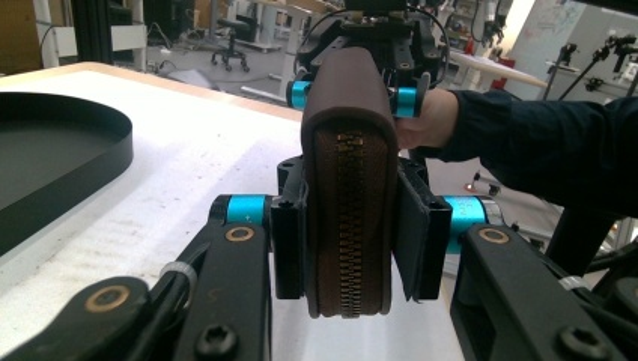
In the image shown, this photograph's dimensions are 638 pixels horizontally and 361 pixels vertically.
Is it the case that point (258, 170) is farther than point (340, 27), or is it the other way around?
point (258, 170)

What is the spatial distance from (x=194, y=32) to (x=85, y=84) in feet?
12.42

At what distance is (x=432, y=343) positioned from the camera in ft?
0.68

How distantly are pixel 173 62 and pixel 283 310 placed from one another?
3.24 m

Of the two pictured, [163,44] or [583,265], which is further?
[163,44]

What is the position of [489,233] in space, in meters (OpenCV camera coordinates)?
(0.039, 0.012, 0.074)

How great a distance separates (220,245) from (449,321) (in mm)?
208

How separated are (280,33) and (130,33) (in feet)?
11.03

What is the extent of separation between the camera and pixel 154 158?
1.068 ft

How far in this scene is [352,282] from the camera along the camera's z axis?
3.77 inches

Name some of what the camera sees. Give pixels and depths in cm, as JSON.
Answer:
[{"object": "pouch", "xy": [349, 187], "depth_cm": 8.8}]

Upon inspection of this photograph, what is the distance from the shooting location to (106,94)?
0.44 metres

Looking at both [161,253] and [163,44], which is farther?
[163,44]

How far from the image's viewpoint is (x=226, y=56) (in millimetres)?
3291

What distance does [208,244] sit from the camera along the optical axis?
7.7 centimetres

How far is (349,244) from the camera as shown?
3.64 inches

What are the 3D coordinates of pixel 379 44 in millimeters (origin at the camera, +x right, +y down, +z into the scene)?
(40, -89, 214)

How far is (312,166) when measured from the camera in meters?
0.09
